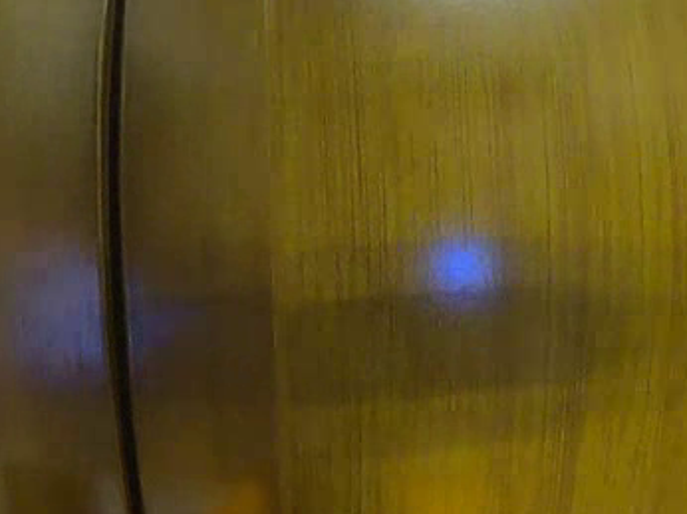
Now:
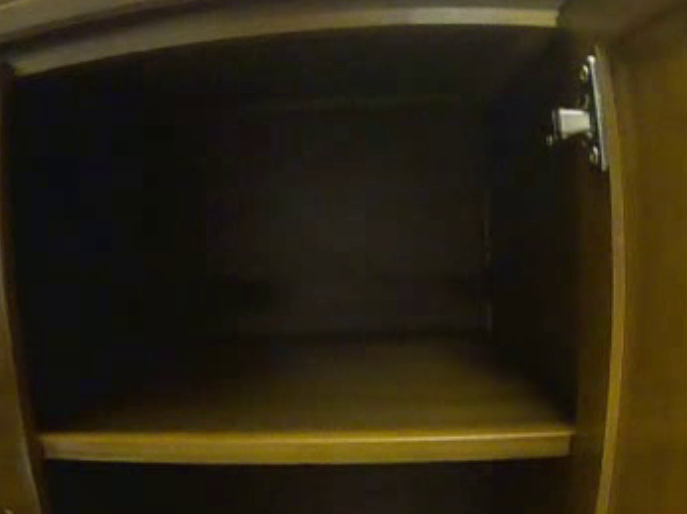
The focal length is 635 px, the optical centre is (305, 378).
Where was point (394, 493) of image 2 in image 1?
hidden
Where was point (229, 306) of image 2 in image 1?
hidden
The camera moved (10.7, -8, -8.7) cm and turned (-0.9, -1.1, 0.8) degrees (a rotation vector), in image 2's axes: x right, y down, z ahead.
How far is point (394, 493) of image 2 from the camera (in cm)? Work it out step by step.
In image 1: hidden, so can't triangulate
Depth ≈ 65.7 cm
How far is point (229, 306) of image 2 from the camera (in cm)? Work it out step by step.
In image 1: hidden, so can't triangulate
Depth ≈ 61.1 cm
